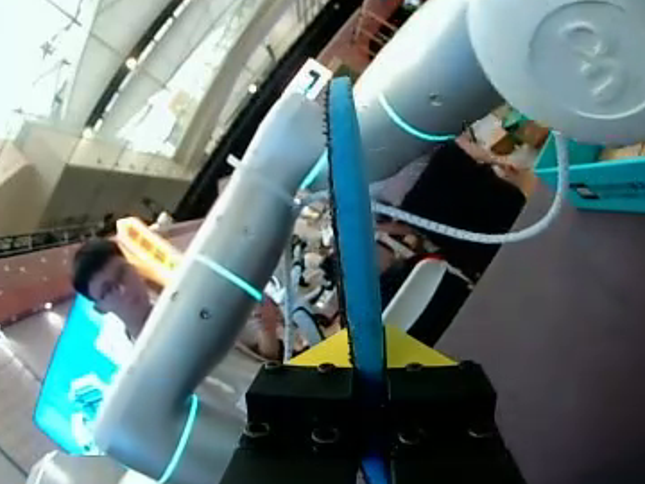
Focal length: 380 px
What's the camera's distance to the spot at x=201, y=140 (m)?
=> The spot at x=201, y=140 sits about 6.99m away.
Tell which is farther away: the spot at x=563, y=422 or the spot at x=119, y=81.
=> Looks like the spot at x=119, y=81.
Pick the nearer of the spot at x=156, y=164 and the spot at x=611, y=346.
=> The spot at x=611, y=346 is nearer.
